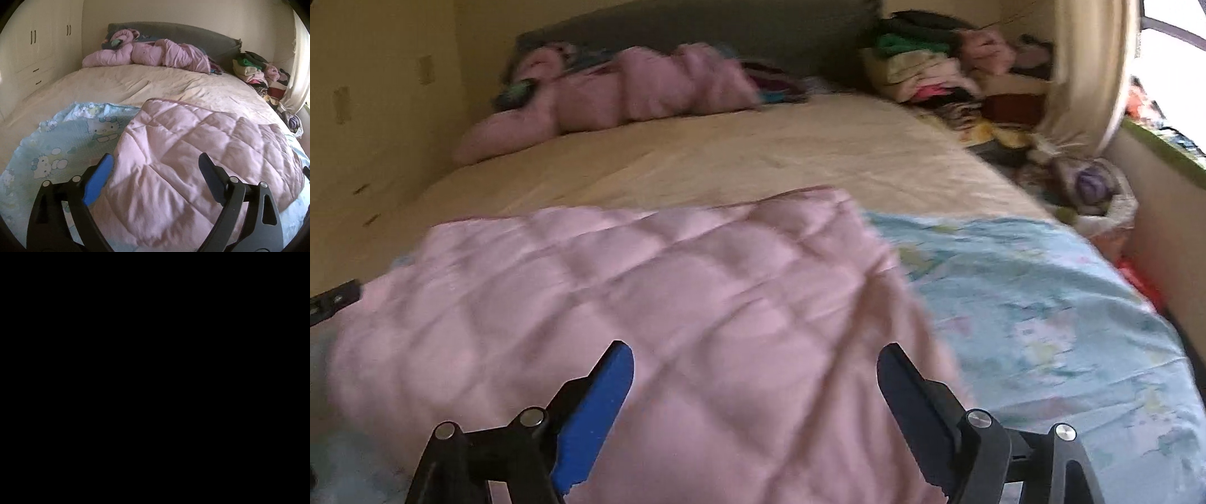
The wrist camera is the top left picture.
the depth at the cream cover located at (135, 85)?
(a) 62 centimeters
(b) 113 centimeters
a

Which of these is closer to the viewer: the grey headboard located at (174, 31) or the pink quilted blanket located at (193, 155)?
(a) the pink quilted blanket
(b) the grey headboard
a

From where the camera stands, is the light blue Hello Kitty sheet located at (58, 147) or the spot at pixel (240, 106) closer?
(a) the spot at pixel (240, 106)
(b) the light blue Hello Kitty sheet located at (58, 147)
b

Give me the range from the camera to the spot at pixel (172, 158).
(a) 16 centimeters
(b) 3 centimeters
(c) 7 centimeters
a

